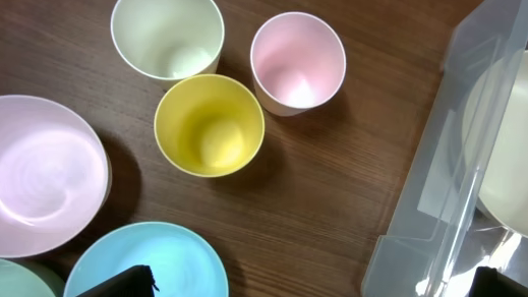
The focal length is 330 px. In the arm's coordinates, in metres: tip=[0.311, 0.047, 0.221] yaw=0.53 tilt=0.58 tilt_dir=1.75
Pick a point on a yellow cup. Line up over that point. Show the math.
Yellow cup: pixel (208, 114)
Where the gripper would land: (258, 219)
Gap right in the picture ≈ -0.050 m
Gap up in the picture ≈ 0.098 m
Picture right, in the arm's axes = (cos(yaw), sin(yaw)) = (cos(0.53), sin(0.53)) = (0.863, 0.506)
Picture up, in the arm's axes = (-sin(yaw), cos(yaw)) = (-0.506, 0.863)
Move = gap right × picture right + gap up × picture up = -0.050 × (0.863, 0.506) + 0.098 × (-0.506, 0.863) = (-0.093, 0.059) m
Target = tip + move = (0.311, 0.047) + (-0.093, 0.059) = (0.218, 0.106) m
Distance to move = √((-0.093)² + 0.059²) = 0.110 m
Already lined up (within 0.02 m)? 0.110 ≥ 0.02, so no
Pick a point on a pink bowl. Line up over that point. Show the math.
Pink bowl: pixel (47, 159)
Where the gripper would land: (258, 219)
Gap right in the picture ≈ -0.184 m
Gap up in the picture ≈ 0.052 m
Picture right, in the arm's axes = (cos(yaw), sin(yaw)) = (cos(0.53), sin(0.53)) = (0.863, 0.506)
Picture up, in the arm's axes = (-sin(yaw), cos(yaw)) = (-0.506, 0.863)
Move = gap right × picture right + gap up × picture up = -0.184 × (0.863, 0.506) + 0.052 × (-0.506, 0.863) = (-0.185, -0.048) m
Target = tip + move = (0.311, 0.047) + (-0.185, -0.048) = (0.126, -0.001) m
Distance to move = √((-0.185)² + (-0.048)²) = 0.191 m
Already lined up (within 0.02 m)? 0.191 ≥ 0.02, so no
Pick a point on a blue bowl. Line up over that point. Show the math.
Blue bowl: pixel (161, 245)
Where the gripper would land: (258, 219)
Gap right in the picture ≈ -0.088 m
Gap up in the picture ≈ -0.023 m
Picture right, in the arm's axes = (cos(yaw), sin(yaw)) = (cos(0.53), sin(0.53)) = (0.863, 0.506)
Picture up, in the arm's axes = (-sin(yaw), cos(yaw)) = (-0.506, 0.863)
Move = gap right × picture right + gap up × picture up = -0.088 × (0.863, 0.506) + (-0.023) × (-0.506, 0.863) = (-0.064, -0.064) m
Target = tip + move = (0.311, 0.047) + (-0.064, -0.064) = (0.247, -0.017) m
Distance to move = √((-0.064)² + (-0.064)²) = 0.091 m
Already lined up (within 0.02 m)? 0.091 ≥ 0.02, so no
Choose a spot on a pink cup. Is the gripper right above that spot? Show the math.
Pink cup: pixel (296, 52)
Where the gripper would land: (258, 219)
Gap right in the picture ≈ 0.029 m
Gap up in the picture ≈ 0.159 m
Picture right, in the arm's axes = (cos(yaw), sin(yaw)) = (cos(0.53), sin(0.53)) = (0.863, 0.506)
Picture up, in the arm's axes = (-sin(yaw), cos(yaw)) = (-0.506, 0.863)
Move = gap right × picture right + gap up × picture up = 0.029 × (0.863, 0.506) + 0.159 × (-0.506, 0.863) = (-0.055, 0.152) m
Target = tip + move = (0.311, 0.047) + (-0.055, 0.152) = (0.256, 0.199) m
Distance to move = √((-0.055)² + 0.152²) = 0.162 m
Lined up (within 0.02 m)? 0.162 ≥ 0.02, so no
